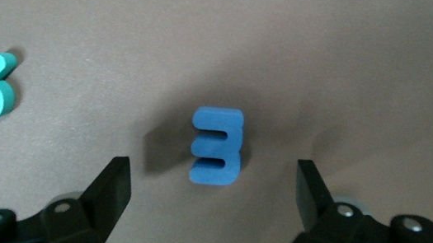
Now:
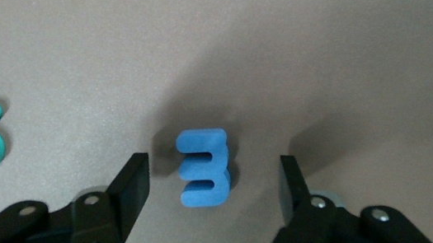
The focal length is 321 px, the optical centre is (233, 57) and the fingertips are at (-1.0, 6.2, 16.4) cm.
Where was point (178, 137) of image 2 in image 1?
[195, 112]
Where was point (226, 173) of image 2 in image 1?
[238, 155]
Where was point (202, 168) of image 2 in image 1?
[215, 147]
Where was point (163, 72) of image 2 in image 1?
[188, 45]
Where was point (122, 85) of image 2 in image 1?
[144, 52]
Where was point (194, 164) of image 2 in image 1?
[207, 141]
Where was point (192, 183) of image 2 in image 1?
[203, 160]
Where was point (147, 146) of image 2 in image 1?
[160, 117]
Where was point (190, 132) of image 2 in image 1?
[207, 109]
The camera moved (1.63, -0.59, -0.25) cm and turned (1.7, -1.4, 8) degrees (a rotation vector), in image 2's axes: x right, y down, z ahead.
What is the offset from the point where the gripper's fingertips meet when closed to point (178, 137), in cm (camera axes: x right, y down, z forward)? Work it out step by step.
Same point in image 1: (195, 112)
Lens distortion: small
Without the rotation = (195, 112) rotated by (-1.7, 1.4, -8) degrees = (211, 126)
Disparity in x = 211 − 178 = 33 px
Pixels from centre = 211 − 233 = -22 px
Depth = (focal length × move right − pixels from centre × move ahead) / disparity = (321 × 1.63 − (-22) × (-0.25)) / 33 = (523.23 − 5.5) / 33 = 517.73 / 33 = 15.7 cm
Right of the camera = (x − centre x) × depth / focal length = (178 − 233) × 15.7 / 321 = -2.7 cm
Down from the camera = (y − centre y) × depth / focal length = (137 − 57) × 15.7 / 321 = 3.9 cm
Offset = (right, down, depth) − fingertips = (-2.7, 3.9, 15.7) − (-1.0, 6.2, 16.4) = (-1.7, -2.3, -0.7) cm
Between the fingers? no
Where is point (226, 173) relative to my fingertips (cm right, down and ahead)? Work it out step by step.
Same point in image 1: (238, 155)
Lens distortion: small
Without the rotation = (238, 155) rotated by (-1.7, 1.4, -8) degrees = (260, 163)
Disparity in x = 260 − 226 = 34 px
Pixels from centre = 260 − 233 = 27 px
Depth = (focal length × move right − pixels from centre × move ahead) / disparity = (321 × 1.63 − 27 × (-0.25)) / 34 = (523.23 − (-6.75)) / 34 = 529.98 / 34 = 15.6 cm
Right of the camera = (x − centre x) × depth / focal length = (226 − 233) × 15.6 / 321 = -0.3 cm
Down from the camera = (y − centre y) × depth / focal length = (173 − 57) × 15.6 / 321 = 5.6 cm
Offset = (right, down, depth) − fingertips = (-0.3, 5.6, 15.6) − (-1.0, 6.2, 16.4) = (0.7, -0.6, -0.8) cm
Between the fingers? yes
